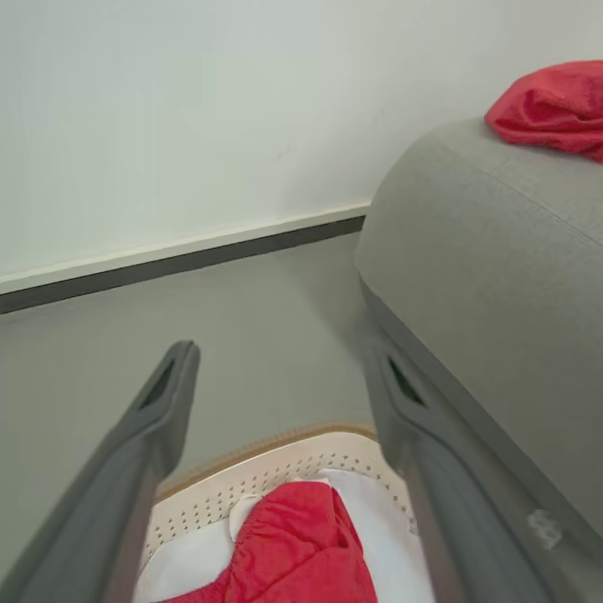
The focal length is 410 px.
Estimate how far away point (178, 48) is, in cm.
52.4
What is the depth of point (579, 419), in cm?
39.1
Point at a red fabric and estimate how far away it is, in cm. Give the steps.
Pixel: (584, 107)
Edge pixels: (596, 61), (596, 160)
Size in pixels = 160 − 61 = 99 px
Actual size ≈ 10.3 cm
Distance = focal length × actual size / size in pixels = 410 × 10.3 / 99 = 42.7 cm
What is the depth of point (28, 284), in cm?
63.7
